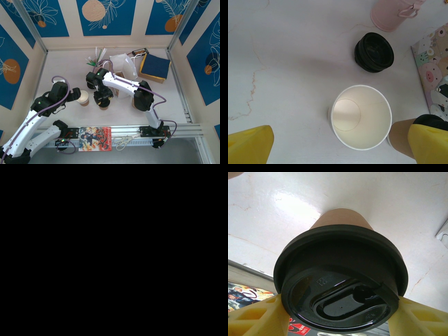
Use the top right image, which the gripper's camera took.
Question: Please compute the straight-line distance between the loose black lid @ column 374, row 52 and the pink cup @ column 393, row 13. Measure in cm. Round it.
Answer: about 10 cm

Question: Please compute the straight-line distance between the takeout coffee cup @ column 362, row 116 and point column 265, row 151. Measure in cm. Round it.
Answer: about 20 cm

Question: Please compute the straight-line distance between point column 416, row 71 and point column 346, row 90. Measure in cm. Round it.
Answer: about 27 cm

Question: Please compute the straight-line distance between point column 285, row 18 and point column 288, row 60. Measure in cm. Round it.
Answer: about 11 cm

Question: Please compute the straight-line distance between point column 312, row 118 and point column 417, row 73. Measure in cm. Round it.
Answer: about 30 cm

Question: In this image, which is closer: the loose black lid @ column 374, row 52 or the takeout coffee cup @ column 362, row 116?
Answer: the takeout coffee cup

